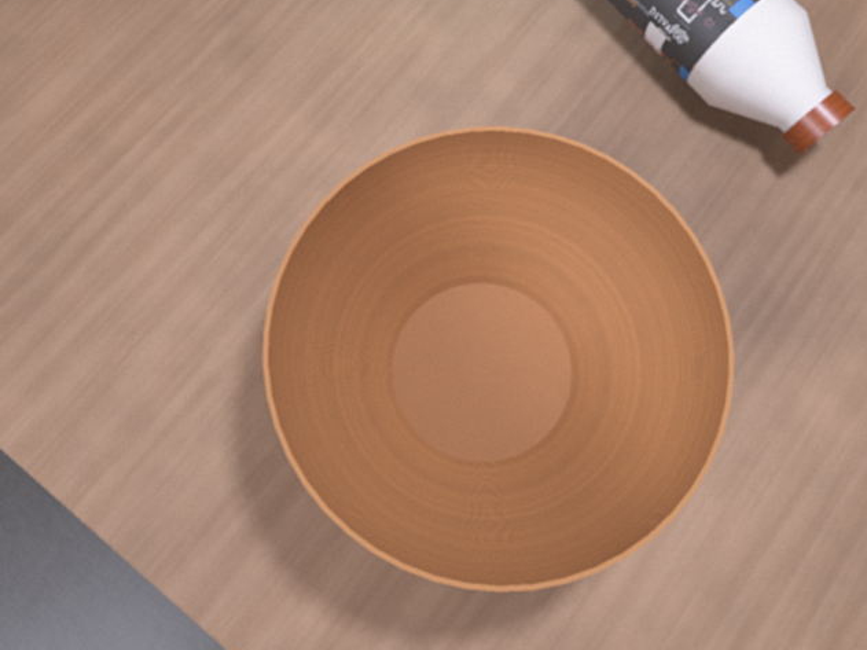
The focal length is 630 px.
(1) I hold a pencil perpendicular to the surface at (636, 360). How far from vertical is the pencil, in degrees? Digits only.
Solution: 56
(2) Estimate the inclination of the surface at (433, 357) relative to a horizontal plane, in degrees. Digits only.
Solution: 0
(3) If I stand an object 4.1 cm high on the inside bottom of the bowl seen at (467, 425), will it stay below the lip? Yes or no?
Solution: Yes.
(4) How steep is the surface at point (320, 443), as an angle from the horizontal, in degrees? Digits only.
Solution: 66
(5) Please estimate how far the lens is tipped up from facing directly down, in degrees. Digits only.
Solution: 12
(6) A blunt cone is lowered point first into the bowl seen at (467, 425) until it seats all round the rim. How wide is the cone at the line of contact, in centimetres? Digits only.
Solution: 16.6
